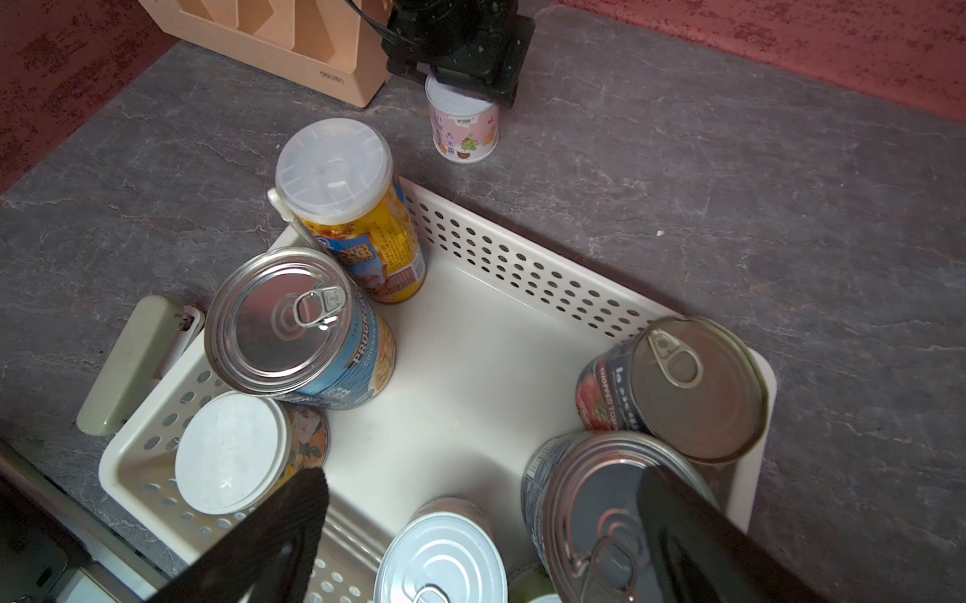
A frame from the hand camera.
Cam-frame fingertip up/down to face the pink can located at (464, 116): Up.
remaining stroke from the jaw tips to the silver-topped can located at (300, 342): 101 millimetres.
depth to the white-topped can located at (440, 560): 195 millimetres.
the pink can located at (464, 116) side relative to gripper (left/right): Left.
